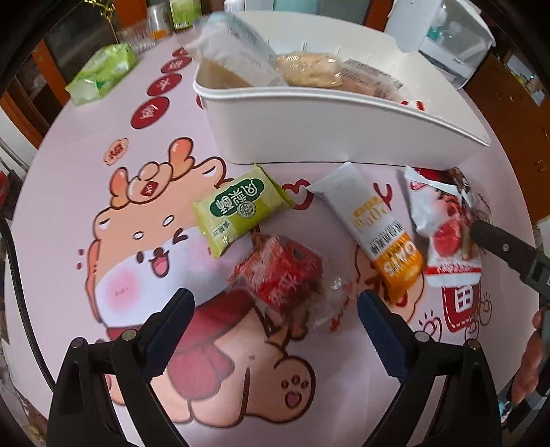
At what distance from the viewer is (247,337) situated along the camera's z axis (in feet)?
0.47

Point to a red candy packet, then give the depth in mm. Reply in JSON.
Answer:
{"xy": [282, 275], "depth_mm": 127}

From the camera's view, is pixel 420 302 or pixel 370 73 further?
pixel 370 73

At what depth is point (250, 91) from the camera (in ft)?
0.33

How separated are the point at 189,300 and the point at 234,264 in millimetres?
57

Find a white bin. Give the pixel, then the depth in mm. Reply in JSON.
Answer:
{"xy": [309, 127], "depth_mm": 137}

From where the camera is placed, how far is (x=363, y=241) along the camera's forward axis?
0.15 m

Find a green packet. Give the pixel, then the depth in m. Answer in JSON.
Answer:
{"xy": [237, 209], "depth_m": 0.153}

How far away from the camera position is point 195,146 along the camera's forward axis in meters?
0.19

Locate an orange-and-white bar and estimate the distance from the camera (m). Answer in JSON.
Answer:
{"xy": [374, 226], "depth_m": 0.154}

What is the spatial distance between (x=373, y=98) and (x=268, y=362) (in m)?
0.20

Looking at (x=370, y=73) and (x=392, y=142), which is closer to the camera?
(x=392, y=142)

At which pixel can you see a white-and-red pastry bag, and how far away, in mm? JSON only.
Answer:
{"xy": [443, 234], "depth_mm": 133}

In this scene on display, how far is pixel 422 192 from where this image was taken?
0.16 metres

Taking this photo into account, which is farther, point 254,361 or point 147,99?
point 147,99

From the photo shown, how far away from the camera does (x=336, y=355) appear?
0.14 metres

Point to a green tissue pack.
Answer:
(101, 74)

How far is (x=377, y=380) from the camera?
0.442ft

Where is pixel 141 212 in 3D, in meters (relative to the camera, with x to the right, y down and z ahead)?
(-0.119, -0.019, 0.165)

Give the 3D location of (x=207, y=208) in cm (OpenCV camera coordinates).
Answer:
(-4.9, -1.8, 15.0)

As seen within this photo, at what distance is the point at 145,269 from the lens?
15.1cm

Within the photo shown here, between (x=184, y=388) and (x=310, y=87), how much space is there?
274 millimetres

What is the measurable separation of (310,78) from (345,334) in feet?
0.70
